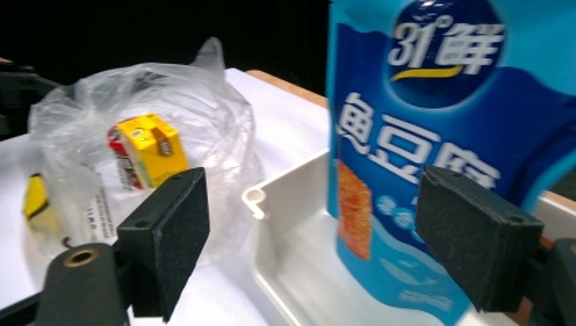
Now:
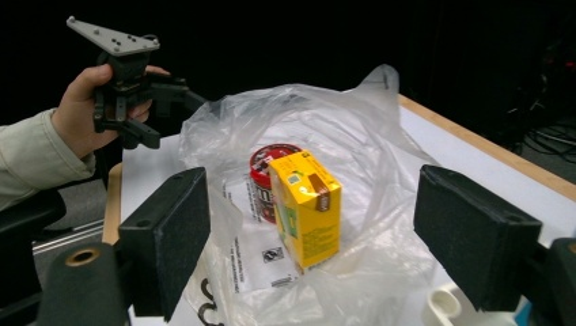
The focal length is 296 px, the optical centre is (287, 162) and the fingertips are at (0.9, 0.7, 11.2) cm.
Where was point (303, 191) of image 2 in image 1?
[143, 140]
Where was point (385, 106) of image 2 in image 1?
[217, 70]
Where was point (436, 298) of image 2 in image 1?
[249, 193]
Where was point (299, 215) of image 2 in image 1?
[146, 162]
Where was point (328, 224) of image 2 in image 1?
[176, 168]
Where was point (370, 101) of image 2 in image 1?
[207, 68]
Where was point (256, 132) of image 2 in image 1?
[113, 107]
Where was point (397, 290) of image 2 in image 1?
[235, 197]
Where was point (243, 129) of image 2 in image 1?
[100, 105]
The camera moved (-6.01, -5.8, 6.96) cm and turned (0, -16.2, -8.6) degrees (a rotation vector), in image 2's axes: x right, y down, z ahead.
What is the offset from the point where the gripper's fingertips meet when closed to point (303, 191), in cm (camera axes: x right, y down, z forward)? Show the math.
Match in image 1: (143, 140)
Lens distortion: small
With the camera's turn undone = (143, 140) rotated by (0, 16.2, 8.6) degrees = (240, 128)
Shift in x = 240 - 303 = -63 px
Pixels from centre = 240 - 287 = -47 px
Depth = (focal length * move right - pixels from centre * move ahead) / shift = (296 * (-6.01) - (-47) * 6.96) / (-63) = (-1778.96 - (-327.12)) / (-63) = -1451.84 / (-63) = 23.0 cm
Right of the camera = (x - centre x) * depth / focal length = (303 - 287) * 23.0 / 296 = 1.2 cm
Down from the camera = (y - centre y) * depth / focal length = (191 - 162) * 23.0 / 296 = 2.3 cm
Offset = (right, down, depth) - fingertips = (1.2, 2.3, 23.0) - (0.9, 0.7, 11.2) = (0.3, 1.6, 11.8) cm
Is that point where the fingertips would close? no
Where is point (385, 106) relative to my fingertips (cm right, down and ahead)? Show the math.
Match in image 1: (217, 70)
Lens distortion: small
With the camera's turn undone = (217, 70) rotated by (0, 16.2, 8.6) degrees = (316, 69)
Shift in x = 316 - 385 = -69 px
Pixels from centre = 316 - 287 = 29 px
Depth = (focal length * move right - pixels from centre * move ahead) / shift = (296 * (-6.01) - 29 * 6.96) / (-69) = (-1778.96 - 201.84) / (-69) = -1980.8 / (-69) = 28.7 cm
Right of the camera = (x - centre x) * depth / focal length = (385 - 287) * 28.7 / 296 = 9.5 cm
Down from the camera = (y - centre y) * depth / focal length = (106 - 162) * 28.7 / 296 = -5.4 cm
Offset = (right, down, depth) - fingertips = (9.5, -5.4, 28.7) - (0.9, 0.7, 11.2) = (8.6, -6.1, 17.5) cm
Is that point where the fingertips would close? no
